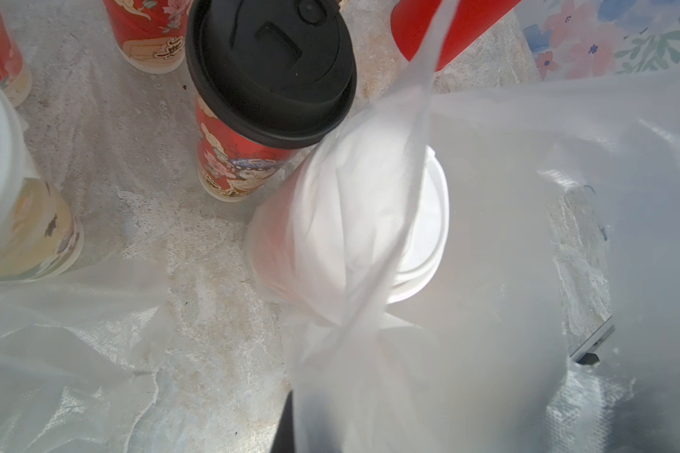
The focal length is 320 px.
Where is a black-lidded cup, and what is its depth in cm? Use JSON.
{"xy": [271, 60], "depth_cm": 14.3}
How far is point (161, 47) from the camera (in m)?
0.269
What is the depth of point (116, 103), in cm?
28.3
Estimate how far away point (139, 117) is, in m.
0.288
